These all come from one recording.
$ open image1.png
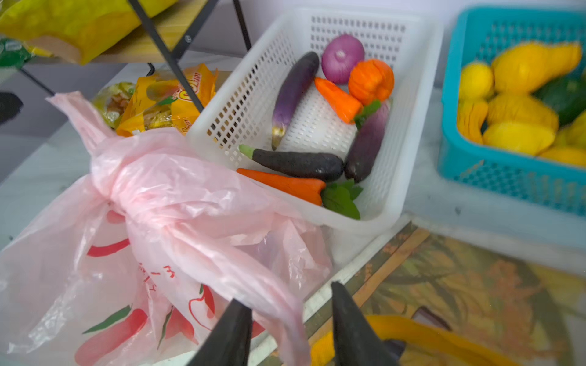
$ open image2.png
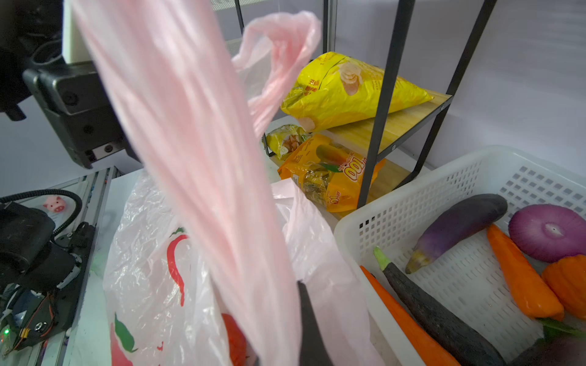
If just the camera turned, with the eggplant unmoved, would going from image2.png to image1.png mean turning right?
yes
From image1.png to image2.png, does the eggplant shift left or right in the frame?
right
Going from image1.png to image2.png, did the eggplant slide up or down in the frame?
down
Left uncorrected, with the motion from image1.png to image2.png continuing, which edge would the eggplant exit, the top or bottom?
bottom
